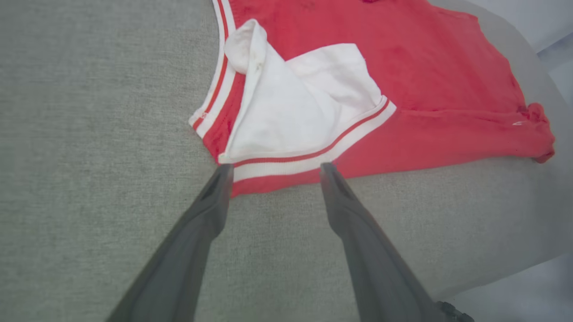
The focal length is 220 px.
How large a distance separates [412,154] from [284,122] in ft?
0.442

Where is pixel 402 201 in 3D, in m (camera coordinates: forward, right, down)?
(0.199, 0.105, 0.045)

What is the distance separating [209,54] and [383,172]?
18.1 cm

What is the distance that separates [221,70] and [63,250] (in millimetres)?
156

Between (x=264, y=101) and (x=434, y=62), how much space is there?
0.798ft

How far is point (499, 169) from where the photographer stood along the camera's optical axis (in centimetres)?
25.2

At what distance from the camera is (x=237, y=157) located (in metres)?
0.140

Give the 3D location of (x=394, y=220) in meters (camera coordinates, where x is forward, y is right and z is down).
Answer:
(0.192, 0.095, 0.060)

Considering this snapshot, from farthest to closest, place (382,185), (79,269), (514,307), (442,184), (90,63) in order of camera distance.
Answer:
(514,307)
(442,184)
(382,185)
(90,63)
(79,269)

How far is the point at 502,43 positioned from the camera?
0.373 meters

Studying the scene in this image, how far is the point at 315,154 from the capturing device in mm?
160

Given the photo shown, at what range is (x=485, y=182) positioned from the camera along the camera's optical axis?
24.0cm

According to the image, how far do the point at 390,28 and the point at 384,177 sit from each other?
7.50 inches

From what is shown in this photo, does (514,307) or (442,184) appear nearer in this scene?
(442,184)

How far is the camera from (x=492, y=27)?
39.0cm

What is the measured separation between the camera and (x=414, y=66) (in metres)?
0.251

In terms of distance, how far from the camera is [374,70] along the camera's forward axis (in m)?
0.228

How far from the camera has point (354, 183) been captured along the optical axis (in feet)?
0.616

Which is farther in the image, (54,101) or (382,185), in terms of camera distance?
(382,185)

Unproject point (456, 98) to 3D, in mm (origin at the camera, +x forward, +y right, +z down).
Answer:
(256, 201, -65)

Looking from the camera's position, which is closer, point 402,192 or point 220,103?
point 220,103

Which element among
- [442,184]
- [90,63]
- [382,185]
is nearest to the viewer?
[90,63]

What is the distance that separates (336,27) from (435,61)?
0.138m
